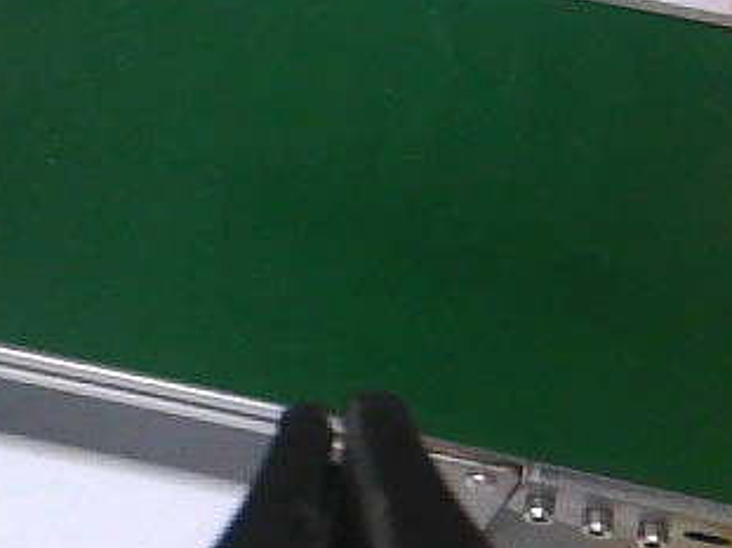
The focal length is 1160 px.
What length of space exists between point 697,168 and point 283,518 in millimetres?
267

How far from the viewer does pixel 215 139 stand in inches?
12.57

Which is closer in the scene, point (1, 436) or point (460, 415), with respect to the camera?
point (460, 415)

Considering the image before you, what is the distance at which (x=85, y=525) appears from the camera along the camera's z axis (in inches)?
13.35

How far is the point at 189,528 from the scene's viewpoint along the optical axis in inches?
13.47

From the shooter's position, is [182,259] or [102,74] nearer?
[182,259]

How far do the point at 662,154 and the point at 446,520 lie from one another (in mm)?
260

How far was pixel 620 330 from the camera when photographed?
308mm

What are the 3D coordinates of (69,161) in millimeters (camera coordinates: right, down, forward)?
(-80, -31, 311)

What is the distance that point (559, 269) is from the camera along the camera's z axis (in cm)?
31.4

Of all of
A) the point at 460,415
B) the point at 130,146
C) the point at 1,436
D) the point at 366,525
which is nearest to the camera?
the point at 366,525

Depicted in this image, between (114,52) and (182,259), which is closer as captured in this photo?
(182,259)

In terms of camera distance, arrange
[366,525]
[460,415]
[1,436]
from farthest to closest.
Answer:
1. [1,436]
2. [460,415]
3. [366,525]

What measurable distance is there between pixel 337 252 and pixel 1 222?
8.8 cm

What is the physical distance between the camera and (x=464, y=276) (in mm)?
310

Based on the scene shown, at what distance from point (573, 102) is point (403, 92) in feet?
0.164

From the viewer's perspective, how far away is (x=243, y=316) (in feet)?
0.977

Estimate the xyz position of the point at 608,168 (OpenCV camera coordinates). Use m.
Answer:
(0.069, -0.030, 0.329)

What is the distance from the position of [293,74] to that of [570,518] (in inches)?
5.61

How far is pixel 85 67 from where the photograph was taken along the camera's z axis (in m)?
0.325

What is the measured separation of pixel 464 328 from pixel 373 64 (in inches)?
3.35

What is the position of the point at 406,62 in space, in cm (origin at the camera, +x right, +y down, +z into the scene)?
(1.2, -6.2, 33.7)

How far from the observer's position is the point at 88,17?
33.1 cm
